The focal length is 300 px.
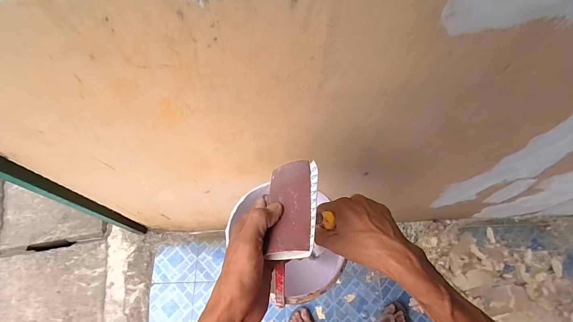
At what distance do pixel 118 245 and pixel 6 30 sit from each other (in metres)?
1.310

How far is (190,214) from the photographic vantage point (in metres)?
1.190

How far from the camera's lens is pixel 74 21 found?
35.9 centimetres

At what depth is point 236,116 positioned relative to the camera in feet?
1.862

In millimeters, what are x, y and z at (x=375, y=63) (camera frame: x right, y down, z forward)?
(133, -145, 452)

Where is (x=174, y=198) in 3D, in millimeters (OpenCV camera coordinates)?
(-378, 127, 1016)

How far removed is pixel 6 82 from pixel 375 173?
78.3cm

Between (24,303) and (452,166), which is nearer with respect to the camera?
(452,166)

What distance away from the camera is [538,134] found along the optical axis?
0.675 metres

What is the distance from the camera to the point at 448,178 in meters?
0.882

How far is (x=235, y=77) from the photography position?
46.8 centimetres

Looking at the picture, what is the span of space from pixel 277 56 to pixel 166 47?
150 mm

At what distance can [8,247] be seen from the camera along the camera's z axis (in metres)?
1.425

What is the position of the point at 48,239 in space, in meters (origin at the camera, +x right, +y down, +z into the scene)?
(-1.136, 0.377, 1.441)

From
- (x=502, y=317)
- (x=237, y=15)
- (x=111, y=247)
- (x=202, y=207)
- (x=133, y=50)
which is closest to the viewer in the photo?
(x=237, y=15)

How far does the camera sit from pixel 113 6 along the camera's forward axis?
1.133 feet

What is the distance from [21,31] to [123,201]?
0.788 m

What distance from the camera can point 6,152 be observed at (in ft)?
2.225

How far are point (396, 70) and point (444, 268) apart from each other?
47.06 inches

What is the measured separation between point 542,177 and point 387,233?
2.998 feet

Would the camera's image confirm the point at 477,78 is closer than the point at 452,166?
Yes

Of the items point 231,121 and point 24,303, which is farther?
point 24,303

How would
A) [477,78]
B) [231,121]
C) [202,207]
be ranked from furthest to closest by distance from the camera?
[202,207] → [231,121] → [477,78]
